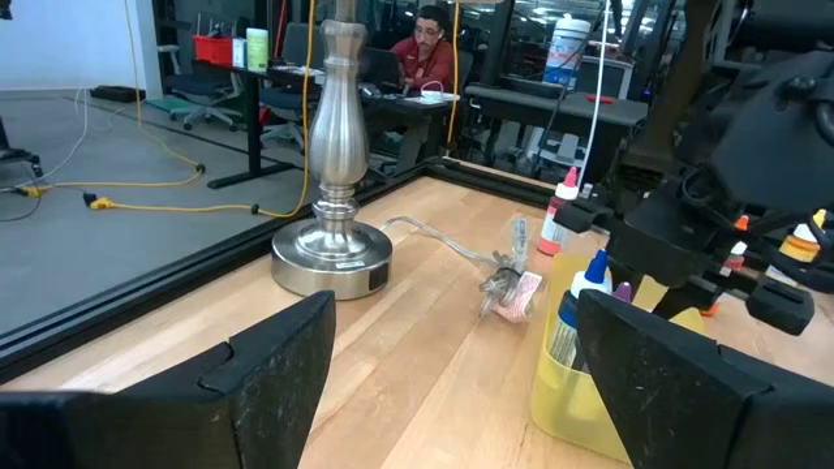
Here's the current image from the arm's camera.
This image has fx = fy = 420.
Question: Q: in the tool frame, how should the end effector translate to align with the yellow tray at (568, 411)?
Answer: right 8.6 centimetres and down 14.3 centimetres

Question: How far does the camera sit from the yellow tray at (568, 411)?
Answer: 27.3 centimetres

